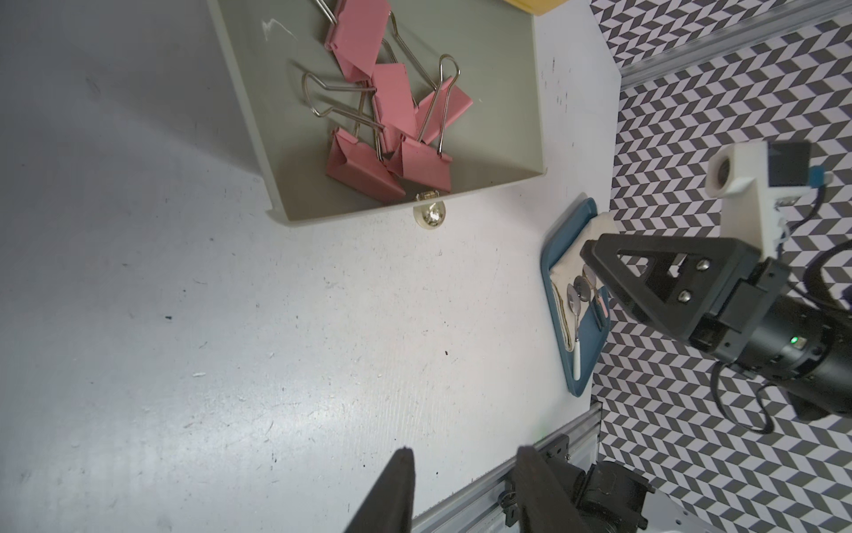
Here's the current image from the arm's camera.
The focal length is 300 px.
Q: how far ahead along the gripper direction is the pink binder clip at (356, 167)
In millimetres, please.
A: Estimated 142 millimetres.
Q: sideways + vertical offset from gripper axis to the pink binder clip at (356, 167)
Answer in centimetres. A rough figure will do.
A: Go 6 centimetres left and 6 centimetres up.
